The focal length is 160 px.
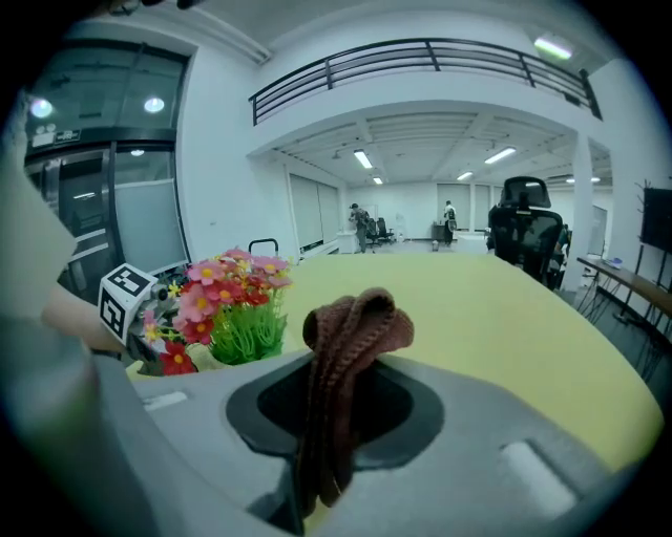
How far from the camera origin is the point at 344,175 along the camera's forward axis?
5054 millimetres

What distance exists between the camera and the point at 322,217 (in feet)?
17.033

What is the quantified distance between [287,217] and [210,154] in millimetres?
1981

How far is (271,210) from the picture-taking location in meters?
2.951

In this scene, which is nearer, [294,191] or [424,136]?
[424,136]

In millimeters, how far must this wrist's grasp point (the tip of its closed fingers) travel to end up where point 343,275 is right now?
526

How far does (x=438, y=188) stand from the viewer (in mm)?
4949

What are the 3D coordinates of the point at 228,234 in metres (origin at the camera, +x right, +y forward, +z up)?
(-1.718, 2.165, 0.589)

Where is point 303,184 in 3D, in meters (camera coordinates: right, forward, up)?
(-0.961, 4.065, 2.465)

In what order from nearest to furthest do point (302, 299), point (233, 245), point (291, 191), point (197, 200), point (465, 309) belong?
1. point (465, 309)
2. point (302, 299)
3. point (197, 200)
4. point (233, 245)
5. point (291, 191)

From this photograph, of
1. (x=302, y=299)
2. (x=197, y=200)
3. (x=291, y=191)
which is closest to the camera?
(x=302, y=299)

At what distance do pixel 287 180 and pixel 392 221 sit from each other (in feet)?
13.894

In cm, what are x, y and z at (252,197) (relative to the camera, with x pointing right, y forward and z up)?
(-153.5, 249.4, 133.3)

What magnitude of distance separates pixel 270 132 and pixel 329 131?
38.75 inches

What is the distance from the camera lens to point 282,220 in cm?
329.6

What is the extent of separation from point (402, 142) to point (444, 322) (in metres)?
3.800

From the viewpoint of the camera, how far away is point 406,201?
5474mm

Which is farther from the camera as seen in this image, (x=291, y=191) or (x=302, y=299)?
(x=291, y=191)

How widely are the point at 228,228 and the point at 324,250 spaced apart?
10.198 feet

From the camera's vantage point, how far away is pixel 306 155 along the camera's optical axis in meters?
3.202

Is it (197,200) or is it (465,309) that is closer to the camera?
(465,309)

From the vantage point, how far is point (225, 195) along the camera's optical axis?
6.609 feet

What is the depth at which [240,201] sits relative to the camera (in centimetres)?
229.6

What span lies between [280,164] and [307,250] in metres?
2.344

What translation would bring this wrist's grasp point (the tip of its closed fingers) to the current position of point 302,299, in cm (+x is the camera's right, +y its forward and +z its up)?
(-10.0, 36.3, -3.0)

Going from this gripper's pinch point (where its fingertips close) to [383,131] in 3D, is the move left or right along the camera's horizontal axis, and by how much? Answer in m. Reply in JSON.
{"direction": "right", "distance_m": 0.839}
